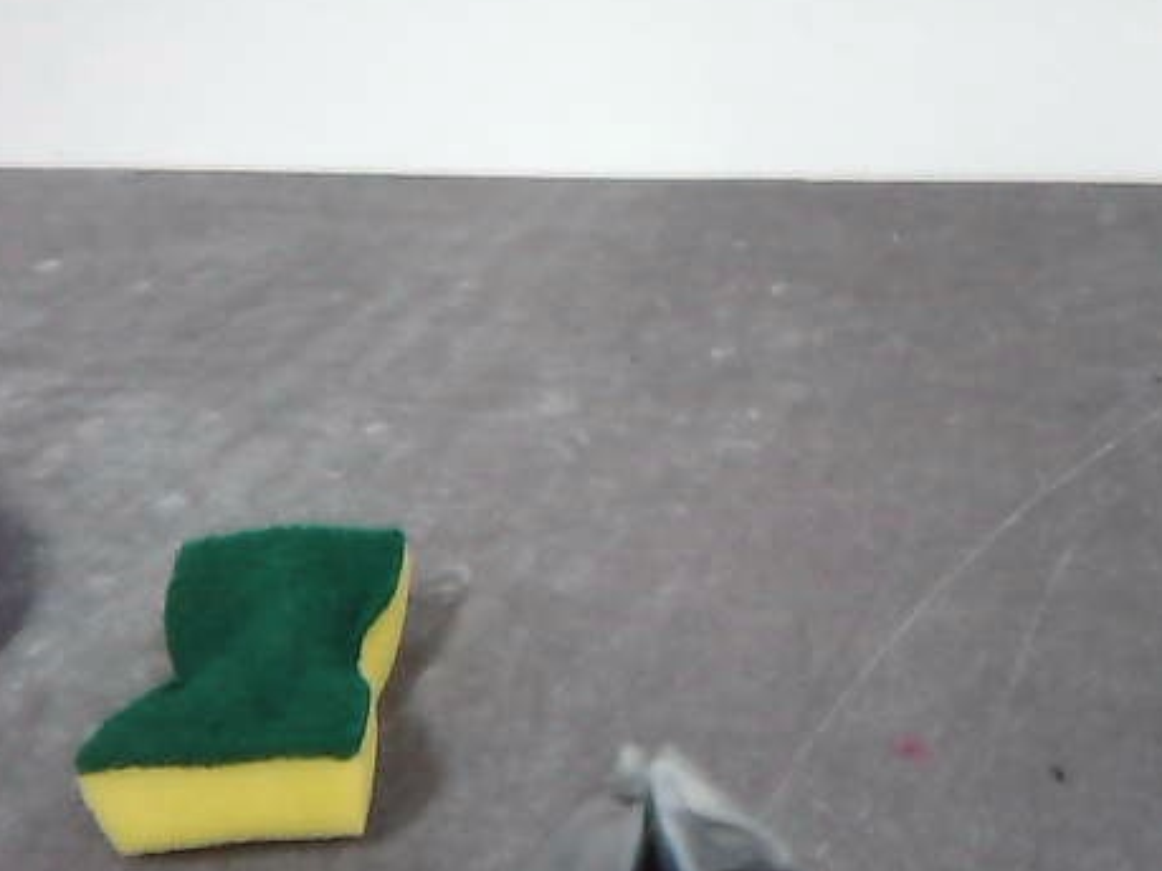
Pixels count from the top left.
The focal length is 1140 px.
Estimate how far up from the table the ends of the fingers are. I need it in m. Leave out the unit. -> 0.119
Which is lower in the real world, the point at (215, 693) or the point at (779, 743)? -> point at (779, 743)
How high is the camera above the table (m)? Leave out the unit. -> 0.216
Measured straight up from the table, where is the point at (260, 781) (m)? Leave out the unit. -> 0.029
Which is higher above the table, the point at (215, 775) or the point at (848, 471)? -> point at (215, 775)
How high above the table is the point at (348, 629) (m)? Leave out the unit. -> 0.027
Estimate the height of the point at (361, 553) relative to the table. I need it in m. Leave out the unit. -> 0.034
